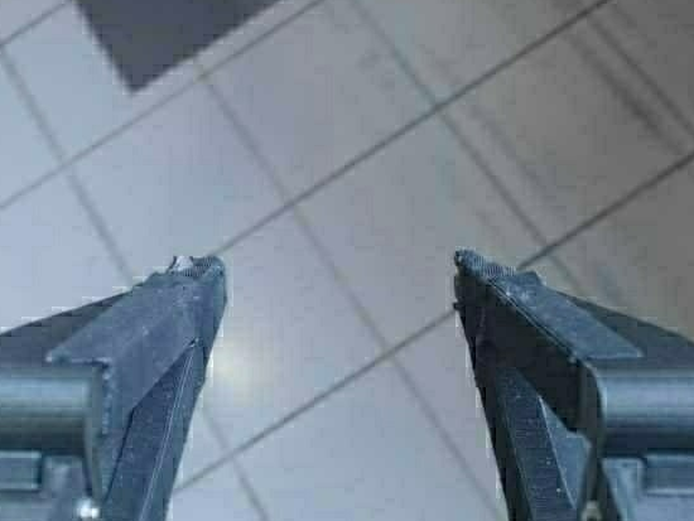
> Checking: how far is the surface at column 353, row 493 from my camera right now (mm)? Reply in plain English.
The range from the camera to the surface at column 353, row 493 is 1206mm.
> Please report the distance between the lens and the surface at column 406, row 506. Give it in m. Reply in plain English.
From the lens, the surface at column 406, row 506 is about 1.191m away.
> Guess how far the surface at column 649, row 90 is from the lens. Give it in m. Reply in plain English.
In this image, the depth of the surface at column 649, row 90 is roughly 1.244m.
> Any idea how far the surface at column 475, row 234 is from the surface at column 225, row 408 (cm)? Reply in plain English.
The surface at column 225, row 408 lies at a distance from the surface at column 475, row 234 of about 47.0cm.
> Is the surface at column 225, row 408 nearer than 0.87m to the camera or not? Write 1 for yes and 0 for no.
0
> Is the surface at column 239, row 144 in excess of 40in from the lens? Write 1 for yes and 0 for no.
1
